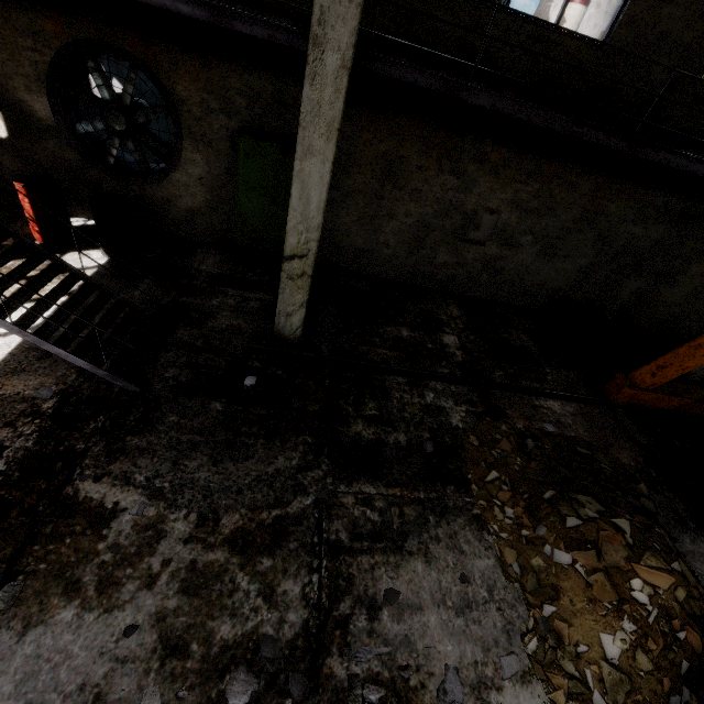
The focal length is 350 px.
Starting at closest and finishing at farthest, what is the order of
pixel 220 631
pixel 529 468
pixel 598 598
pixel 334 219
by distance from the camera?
pixel 220 631
pixel 598 598
pixel 529 468
pixel 334 219

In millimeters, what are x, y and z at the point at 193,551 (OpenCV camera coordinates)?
(-1559, 1959, 3453)

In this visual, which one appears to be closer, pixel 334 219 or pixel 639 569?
pixel 639 569

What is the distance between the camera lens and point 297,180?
14.4ft

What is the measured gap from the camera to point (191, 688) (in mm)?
2770

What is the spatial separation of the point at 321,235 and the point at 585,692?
26.2 feet

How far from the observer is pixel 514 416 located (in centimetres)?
604

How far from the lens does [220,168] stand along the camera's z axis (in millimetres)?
6992

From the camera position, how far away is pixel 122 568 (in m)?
3.23

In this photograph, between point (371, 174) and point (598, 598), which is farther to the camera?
point (371, 174)

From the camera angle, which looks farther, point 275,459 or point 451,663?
point 275,459

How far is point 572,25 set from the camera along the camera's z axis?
6172cm

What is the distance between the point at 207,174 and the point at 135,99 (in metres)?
1.87

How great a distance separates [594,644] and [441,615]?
1.52 metres

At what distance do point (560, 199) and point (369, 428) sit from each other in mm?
6617

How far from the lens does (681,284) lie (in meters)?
9.13

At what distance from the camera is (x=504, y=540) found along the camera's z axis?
169 inches

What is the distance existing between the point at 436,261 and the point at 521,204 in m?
2.13

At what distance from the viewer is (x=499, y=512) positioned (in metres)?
4.57

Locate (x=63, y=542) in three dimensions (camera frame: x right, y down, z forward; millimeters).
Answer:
(-2677, 1770, 3264)

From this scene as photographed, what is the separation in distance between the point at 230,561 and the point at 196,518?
0.58m

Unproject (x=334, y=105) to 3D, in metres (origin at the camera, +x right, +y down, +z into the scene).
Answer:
(-0.19, -2.74, 3.90)

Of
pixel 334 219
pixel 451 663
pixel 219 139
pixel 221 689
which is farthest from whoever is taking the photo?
pixel 334 219
